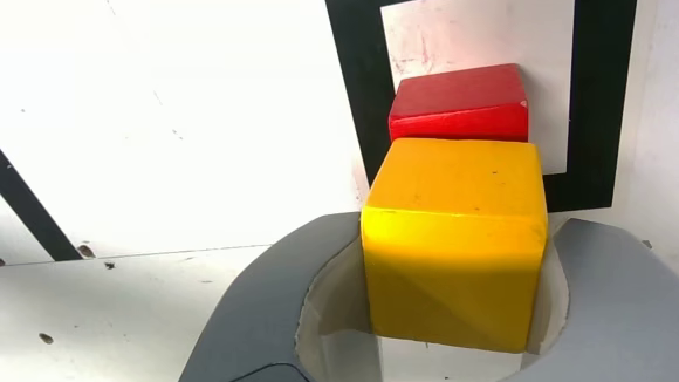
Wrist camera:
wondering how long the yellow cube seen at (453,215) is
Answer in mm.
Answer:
55
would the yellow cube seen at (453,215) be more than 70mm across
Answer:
no
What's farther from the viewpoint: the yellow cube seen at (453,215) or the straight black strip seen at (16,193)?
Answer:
straight black strip
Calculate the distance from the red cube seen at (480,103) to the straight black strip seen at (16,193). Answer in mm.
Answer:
232
